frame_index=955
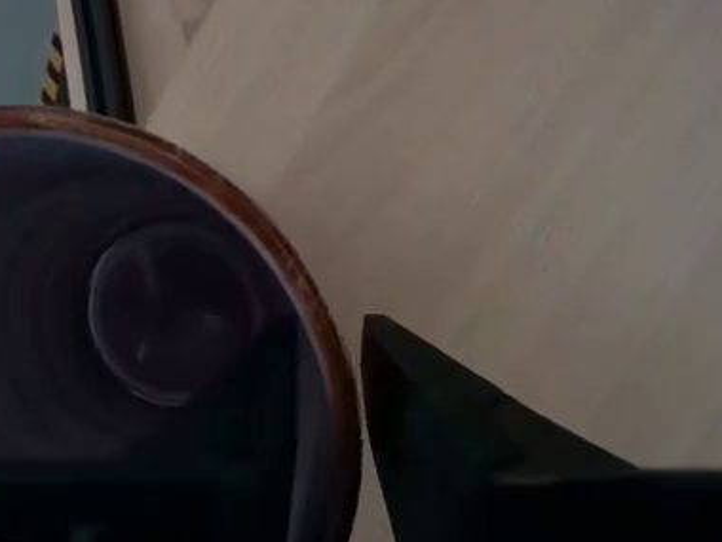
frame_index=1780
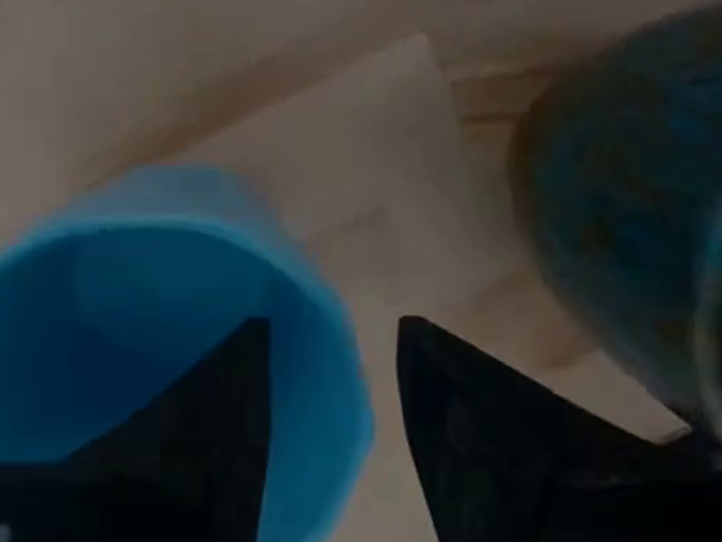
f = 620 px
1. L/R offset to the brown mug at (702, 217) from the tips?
6.5 cm to the right.
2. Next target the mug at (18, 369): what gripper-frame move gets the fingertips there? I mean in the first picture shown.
7.4 cm to the left, 2.3 cm down and 2.9 cm forward in the gripper frame.
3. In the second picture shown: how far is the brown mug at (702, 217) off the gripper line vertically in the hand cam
Go 2.1 cm up.
